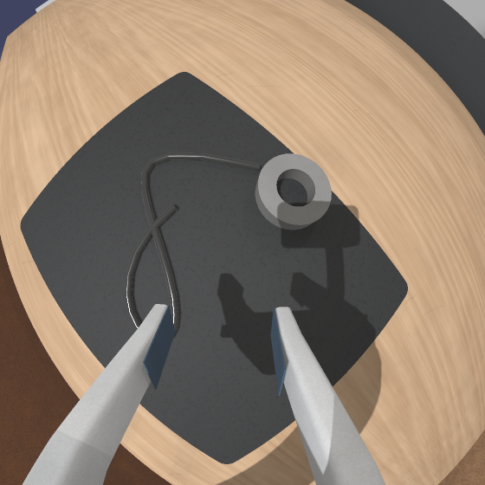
- Is the roll of tape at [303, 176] inside 8 cm of the manipulator's finger tips? (yes/no)
- No
- My fingers need to get to the surface at [9, 210]. Left or right, up or down, forward or back, by how much each (centimeters)?
- Left 27.5 cm; up 4.5 cm; forward 9.0 cm
- Euclidean distance, fingertips → the surface at [316, 262] (centimeters)?
- 11.0 cm
- if the hand moves 3 cm straight ahead, does it still fall short of the surface at [52, 258]
(yes/no)
- Yes
- Would you say the surface at [52, 258] is left or right of the gripper?
- Left
